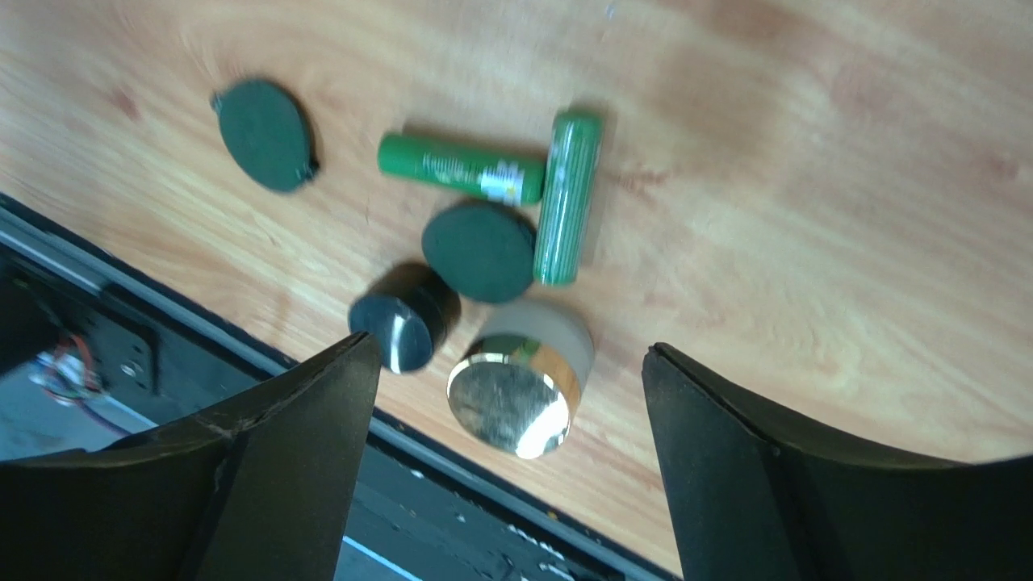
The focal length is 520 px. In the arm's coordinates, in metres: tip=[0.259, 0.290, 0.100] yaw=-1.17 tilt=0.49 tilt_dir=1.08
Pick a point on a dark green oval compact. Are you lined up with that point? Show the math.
Dark green oval compact: at (263, 122)
Where the gripper would land: (563, 252)
Error right in the picture: about -0.145 m
Error up in the picture: about 0.041 m
Picture right, in the arm's axes = (cos(yaw), sin(yaw)) = (cos(-1.17), sin(-1.17)) = (0.390, -0.921)
Picture up, in the arm's axes = (-sin(yaw), cos(yaw)) = (0.921, 0.390)
Move = error right * picture right + error up * picture up = -0.145 * (0.390, -0.921) + 0.041 * (0.921, 0.390) = (-0.019, 0.150) m
Goal = tip + move = (0.259, 0.290) + (-0.019, 0.150) = (0.240, 0.440) m
Length of the move = sqrt((-0.019)^2 + 0.150^2) = 0.151 m
Lined up (within 0.02 m)? 0.151 >= 0.02, so no
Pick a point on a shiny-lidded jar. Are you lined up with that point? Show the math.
Shiny-lidded jar: at (518, 378)
Where the gripper would land: (563, 252)
Error right in the picture: about -0.010 m
Error up in the picture: about -0.045 m
Picture right, in the arm's axes = (cos(yaw), sin(yaw)) = (cos(-1.17), sin(-1.17)) = (0.390, -0.921)
Picture up, in the arm's axes = (-sin(yaw), cos(yaw)) = (0.921, 0.390)
Move = error right * picture right + error up * picture up = -0.010 * (0.390, -0.921) + (-0.045) * (0.921, 0.390) = (-0.045, -0.008) m
Goal = tip + move = (0.259, 0.290) + (-0.045, -0.008) = (0.214, 0.282) m
Length of the move = sqrt((-0.045)^2 + (-0.008)^2) = 0.046 m
Lined up (within 0.02 m)? 0.046 >= 0.02, so no
